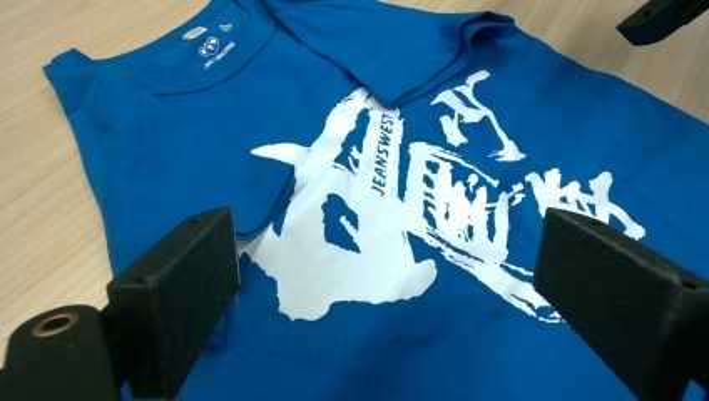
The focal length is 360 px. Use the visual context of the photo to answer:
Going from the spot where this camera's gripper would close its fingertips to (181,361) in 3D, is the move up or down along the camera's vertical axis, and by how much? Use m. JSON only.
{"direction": "down", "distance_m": 0.024}

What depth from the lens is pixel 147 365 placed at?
0.064 m

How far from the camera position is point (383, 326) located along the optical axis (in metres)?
0.160

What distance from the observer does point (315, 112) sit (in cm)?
22.2

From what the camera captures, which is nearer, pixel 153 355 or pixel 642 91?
pixel 153 355

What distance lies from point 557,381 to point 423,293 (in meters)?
0.066

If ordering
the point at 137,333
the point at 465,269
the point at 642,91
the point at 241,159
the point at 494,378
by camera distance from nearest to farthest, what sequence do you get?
1. the point at 137,333
2. the point at 494,378
3. the point at 465,269
4. the point at 241,159
5. the point at 642,91

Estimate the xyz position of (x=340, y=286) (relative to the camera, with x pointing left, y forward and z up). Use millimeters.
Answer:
(7, 169, -40)

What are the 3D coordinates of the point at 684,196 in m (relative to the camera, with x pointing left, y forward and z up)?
(-0.185, 0.202, 0.003)

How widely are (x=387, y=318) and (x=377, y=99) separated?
0.135 meters

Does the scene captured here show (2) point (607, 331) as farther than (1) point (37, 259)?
No

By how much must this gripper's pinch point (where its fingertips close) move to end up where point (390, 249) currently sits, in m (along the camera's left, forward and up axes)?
(-0.008, 0.065, -0.017)

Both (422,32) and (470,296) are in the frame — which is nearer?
(470,296)

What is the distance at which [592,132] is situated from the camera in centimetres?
22.3

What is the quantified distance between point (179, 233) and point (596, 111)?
25.4cm

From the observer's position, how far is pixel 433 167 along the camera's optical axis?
205mm

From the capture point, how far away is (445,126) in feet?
0.722

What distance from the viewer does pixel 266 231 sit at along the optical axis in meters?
0.179

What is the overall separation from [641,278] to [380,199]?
13.2 cm

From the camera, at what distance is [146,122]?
0.193 meters

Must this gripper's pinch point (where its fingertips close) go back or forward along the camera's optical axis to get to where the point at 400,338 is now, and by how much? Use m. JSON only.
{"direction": "forward", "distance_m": 0.045}

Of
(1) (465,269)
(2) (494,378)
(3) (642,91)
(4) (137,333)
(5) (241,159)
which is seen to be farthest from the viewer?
(3) (642,91)

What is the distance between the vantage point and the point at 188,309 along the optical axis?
0.072m

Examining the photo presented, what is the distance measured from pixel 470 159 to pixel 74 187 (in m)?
0.216

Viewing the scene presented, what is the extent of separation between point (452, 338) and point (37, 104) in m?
0.269

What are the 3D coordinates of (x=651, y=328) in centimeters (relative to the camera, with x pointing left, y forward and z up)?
(-5.4, 6.6, -2.3)

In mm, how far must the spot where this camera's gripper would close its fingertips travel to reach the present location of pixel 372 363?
73
